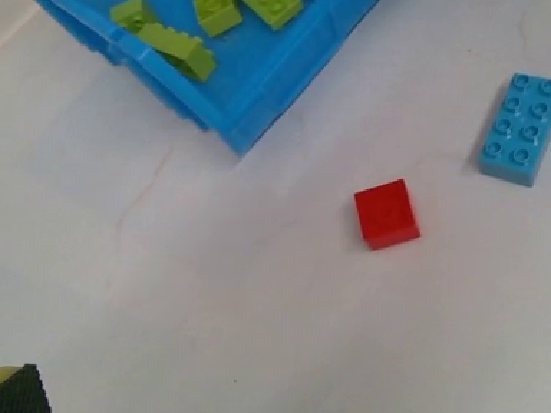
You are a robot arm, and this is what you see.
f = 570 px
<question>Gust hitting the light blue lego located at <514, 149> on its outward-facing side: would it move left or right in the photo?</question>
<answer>Left.</answer>
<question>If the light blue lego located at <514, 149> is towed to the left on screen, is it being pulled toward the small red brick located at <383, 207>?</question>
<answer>Yes.</answer>
